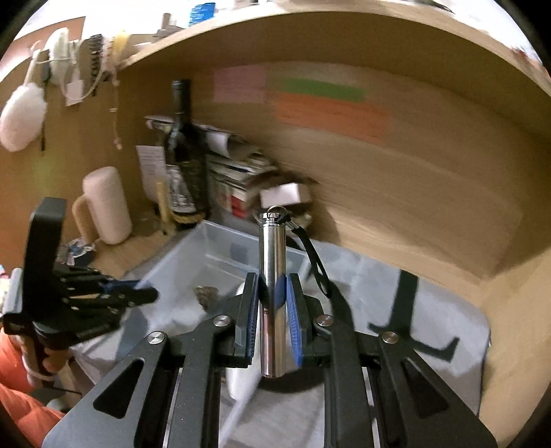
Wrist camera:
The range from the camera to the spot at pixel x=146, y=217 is 45.9 centimeters.
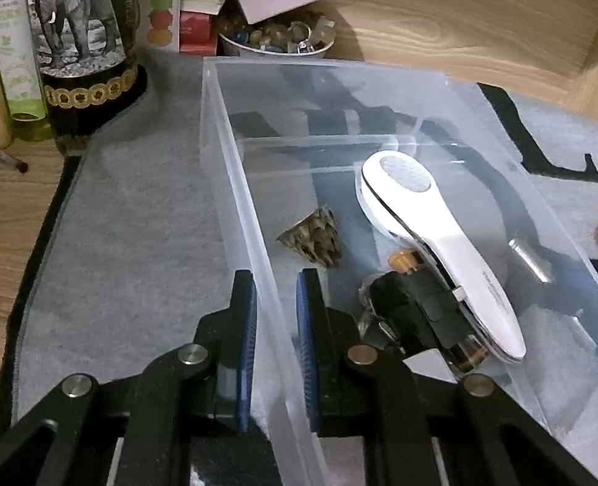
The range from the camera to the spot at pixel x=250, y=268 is 12.2 centimeters.
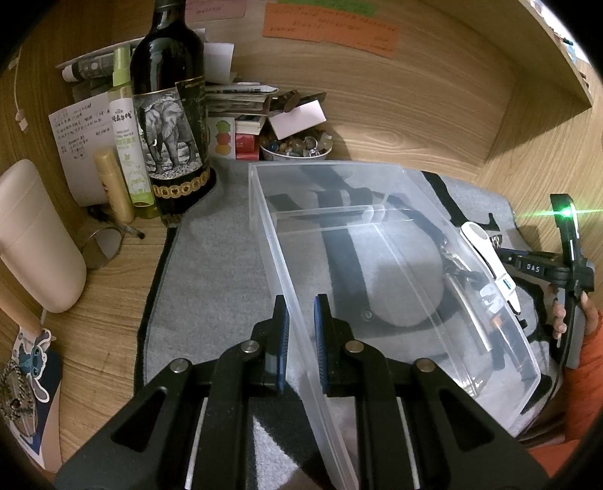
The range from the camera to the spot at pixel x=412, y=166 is 43.3 centimeters.
